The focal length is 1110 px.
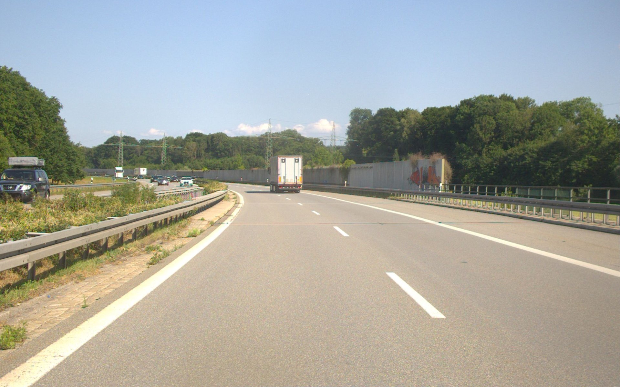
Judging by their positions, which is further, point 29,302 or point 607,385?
point 29,302

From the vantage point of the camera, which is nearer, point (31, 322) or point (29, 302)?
point (31, 322)

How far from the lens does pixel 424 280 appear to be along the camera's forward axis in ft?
55.1

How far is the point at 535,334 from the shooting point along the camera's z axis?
35.8ft

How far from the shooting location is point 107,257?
62.9 ft

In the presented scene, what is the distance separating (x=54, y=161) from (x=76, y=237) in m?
35.5

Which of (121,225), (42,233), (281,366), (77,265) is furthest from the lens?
(121,225)

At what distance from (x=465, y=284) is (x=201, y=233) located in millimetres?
14718

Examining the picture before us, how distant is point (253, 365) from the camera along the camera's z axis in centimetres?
905

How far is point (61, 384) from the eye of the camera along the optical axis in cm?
821

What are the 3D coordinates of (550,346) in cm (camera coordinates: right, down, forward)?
(223, 144, 1020)

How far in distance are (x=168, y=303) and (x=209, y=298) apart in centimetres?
67

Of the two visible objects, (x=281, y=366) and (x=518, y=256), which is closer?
(x=281, y=366)

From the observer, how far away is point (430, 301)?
13.8 meters

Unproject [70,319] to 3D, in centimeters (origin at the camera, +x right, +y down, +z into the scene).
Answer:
(-261, 142, 1216)

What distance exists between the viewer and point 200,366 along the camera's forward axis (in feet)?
29.6

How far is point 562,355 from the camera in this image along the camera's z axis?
9615 mm

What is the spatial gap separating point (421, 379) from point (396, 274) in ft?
30.3

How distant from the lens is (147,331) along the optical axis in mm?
11108

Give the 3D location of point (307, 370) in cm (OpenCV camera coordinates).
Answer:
(0, 144, 887)

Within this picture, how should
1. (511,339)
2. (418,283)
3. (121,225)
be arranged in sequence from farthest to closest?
(121,225) > (418,283) > (511,339)

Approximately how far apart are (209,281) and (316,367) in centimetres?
776

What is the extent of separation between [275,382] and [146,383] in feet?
3.16
